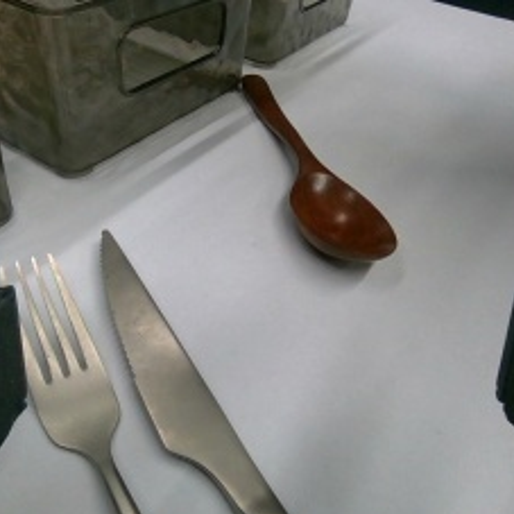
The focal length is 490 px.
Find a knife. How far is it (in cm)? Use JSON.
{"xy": [195, 433], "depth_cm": 15.0}
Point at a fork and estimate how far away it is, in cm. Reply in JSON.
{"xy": [71, 390], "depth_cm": 15.8}
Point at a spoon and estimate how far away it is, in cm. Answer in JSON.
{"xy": [343, 223], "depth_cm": 20.9}
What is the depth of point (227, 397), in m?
0.164
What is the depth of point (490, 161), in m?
0.288
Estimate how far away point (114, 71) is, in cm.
22.2
